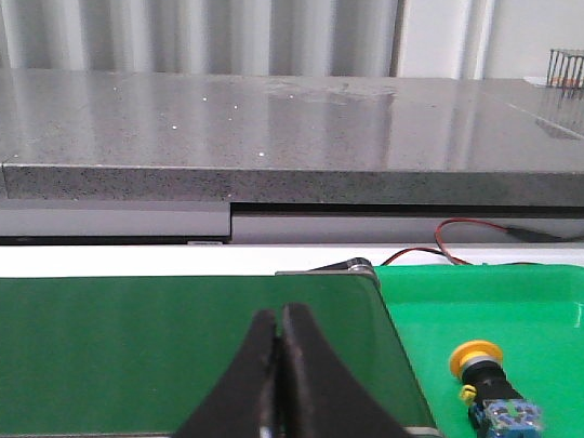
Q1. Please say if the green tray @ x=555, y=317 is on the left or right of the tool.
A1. right

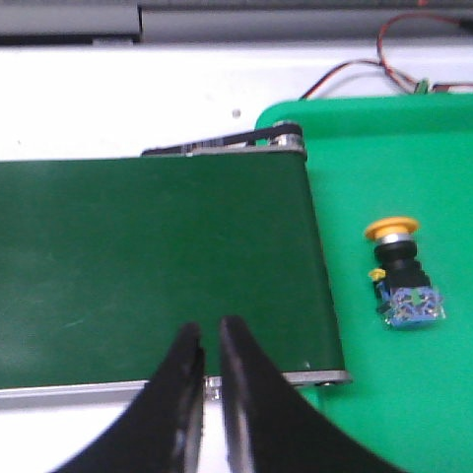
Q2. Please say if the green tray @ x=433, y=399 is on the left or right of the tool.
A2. right

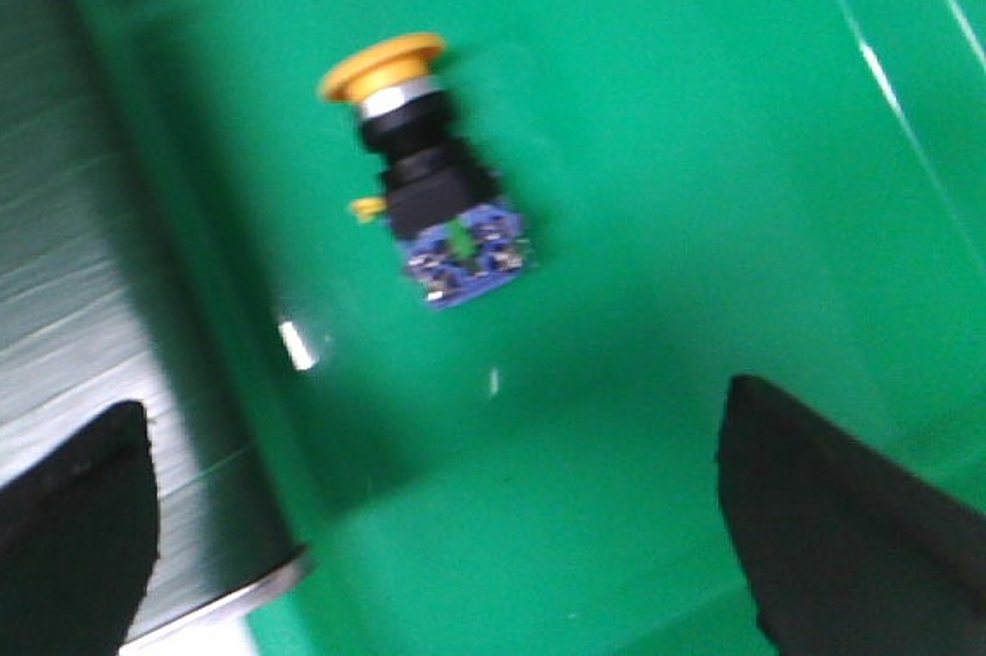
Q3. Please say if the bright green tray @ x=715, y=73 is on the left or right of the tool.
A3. right

